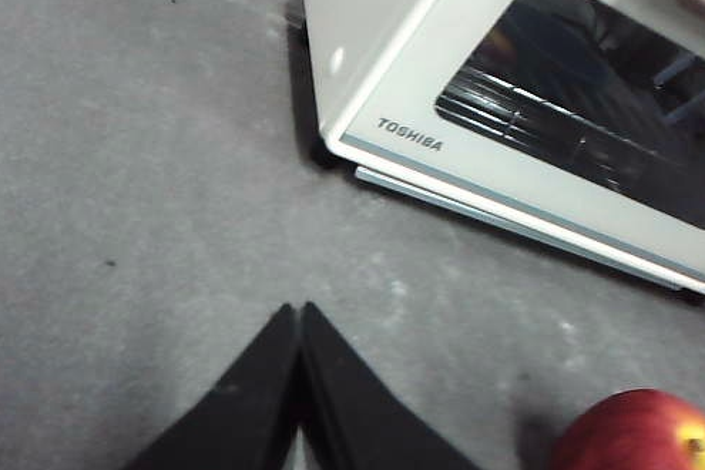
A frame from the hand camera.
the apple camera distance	253 millimeters
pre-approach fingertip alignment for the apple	Right by 134 millimeters, down by 121 millimeters
